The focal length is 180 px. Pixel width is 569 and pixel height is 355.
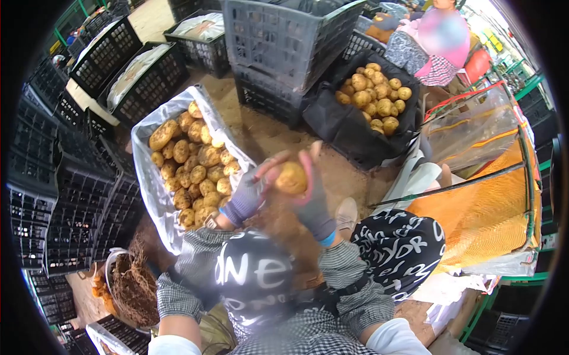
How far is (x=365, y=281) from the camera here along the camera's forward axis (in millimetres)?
331

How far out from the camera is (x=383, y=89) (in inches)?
27.08

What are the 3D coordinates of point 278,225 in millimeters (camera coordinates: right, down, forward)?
(-39, 183, 737)

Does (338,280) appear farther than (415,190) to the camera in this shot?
No

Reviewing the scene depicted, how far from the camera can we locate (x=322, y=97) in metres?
0.58

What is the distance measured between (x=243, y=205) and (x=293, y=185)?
98 mm

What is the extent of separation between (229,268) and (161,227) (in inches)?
14.74

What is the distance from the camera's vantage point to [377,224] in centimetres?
44.8

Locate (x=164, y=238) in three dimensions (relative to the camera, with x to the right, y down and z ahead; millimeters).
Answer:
(-363, 169, 430)

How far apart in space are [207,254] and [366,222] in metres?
0.44

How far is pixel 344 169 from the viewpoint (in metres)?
0.84

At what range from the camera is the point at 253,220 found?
29.95 inches

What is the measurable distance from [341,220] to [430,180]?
41.1 centimetres

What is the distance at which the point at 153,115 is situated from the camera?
51.5cm

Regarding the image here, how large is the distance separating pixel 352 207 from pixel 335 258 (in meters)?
0.46

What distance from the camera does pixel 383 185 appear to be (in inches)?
32.92

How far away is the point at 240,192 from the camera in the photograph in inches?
13.04

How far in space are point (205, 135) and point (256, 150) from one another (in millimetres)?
276

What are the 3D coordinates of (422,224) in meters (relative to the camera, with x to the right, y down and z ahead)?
(0.292, 0.095, 0.310)
